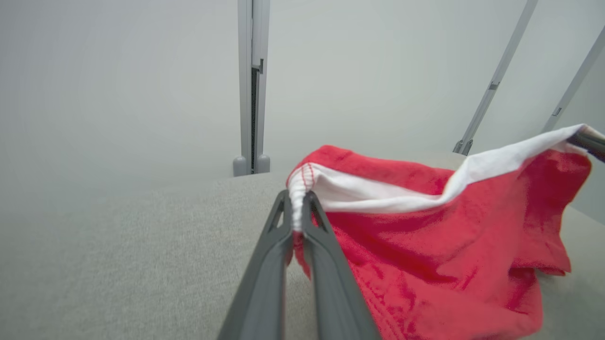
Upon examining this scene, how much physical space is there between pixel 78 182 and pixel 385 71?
2.949 ft

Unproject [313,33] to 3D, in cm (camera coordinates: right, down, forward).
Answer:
(2.7, -37.3, 58.0)

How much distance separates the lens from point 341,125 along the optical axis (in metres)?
0.771

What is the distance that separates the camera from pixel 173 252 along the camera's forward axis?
0.229 metres

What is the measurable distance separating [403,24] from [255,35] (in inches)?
17.28

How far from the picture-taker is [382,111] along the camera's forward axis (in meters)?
0.810

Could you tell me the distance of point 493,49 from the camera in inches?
33.85

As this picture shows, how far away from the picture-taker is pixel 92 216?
0.267m

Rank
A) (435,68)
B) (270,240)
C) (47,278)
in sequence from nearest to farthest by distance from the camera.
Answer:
(270,240)
(47,278)
(435,68)

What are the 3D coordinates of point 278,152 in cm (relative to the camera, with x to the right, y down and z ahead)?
(-7.5, -9.0, 73.4)

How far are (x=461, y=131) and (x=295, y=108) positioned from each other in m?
0.855

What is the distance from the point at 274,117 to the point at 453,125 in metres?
0.830

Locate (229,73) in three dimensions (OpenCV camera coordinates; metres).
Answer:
(-0.178, -0.260, 0.556)

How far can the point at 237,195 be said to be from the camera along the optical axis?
0.329 meters

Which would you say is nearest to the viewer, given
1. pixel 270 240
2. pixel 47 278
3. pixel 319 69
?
pixel 270 240

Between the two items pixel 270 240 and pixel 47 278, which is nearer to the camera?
pixel 270 240

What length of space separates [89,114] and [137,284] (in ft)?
1.588

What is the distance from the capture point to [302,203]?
0.318 ft

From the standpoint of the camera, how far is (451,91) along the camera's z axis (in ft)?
2.928

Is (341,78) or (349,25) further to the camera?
(341,78)

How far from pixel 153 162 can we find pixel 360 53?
0.642 m

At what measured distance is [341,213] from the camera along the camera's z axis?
133 mm

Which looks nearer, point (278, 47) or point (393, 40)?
point (278, 47)
